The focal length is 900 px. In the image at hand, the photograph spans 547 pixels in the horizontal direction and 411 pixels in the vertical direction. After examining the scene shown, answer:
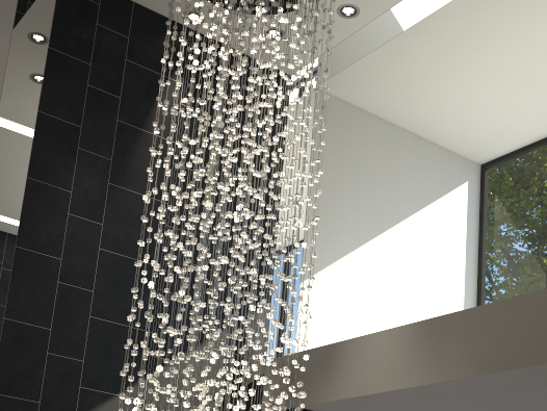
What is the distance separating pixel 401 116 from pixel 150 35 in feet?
9.05

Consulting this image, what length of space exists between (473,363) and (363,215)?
2.91 meters

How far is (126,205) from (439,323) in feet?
8.68

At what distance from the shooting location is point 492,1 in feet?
24.9

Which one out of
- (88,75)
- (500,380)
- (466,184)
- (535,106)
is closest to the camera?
(500,380)

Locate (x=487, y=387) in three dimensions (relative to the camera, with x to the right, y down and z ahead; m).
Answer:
(1.52, 1.30, 6.35)

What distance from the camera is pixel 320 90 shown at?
896 cm

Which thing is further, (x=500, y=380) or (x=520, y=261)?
(x=520, y=261)

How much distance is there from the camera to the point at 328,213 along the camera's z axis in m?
8.56

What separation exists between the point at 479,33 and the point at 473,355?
307 cm

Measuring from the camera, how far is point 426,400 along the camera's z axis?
6.89 metres

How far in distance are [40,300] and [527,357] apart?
3481mm

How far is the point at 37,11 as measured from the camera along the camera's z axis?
7324 mm

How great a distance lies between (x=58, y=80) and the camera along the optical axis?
285 inches

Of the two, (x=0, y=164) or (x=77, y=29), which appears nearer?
(x=0, y=164)

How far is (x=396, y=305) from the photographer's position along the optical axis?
8.76 m

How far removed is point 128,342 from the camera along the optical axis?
19.2 feet

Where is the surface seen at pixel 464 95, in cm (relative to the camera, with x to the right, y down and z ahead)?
(179, -100, 887)

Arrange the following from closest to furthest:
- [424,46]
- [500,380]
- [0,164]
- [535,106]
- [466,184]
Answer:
[500,380], [0,164], [424,46], [535,106], [466,184]

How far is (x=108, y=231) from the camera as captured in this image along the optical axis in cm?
711

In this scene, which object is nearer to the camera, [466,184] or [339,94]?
[339,94]

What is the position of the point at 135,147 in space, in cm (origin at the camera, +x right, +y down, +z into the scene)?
(-114, -46, 750)

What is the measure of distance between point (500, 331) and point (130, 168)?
323 centimetres
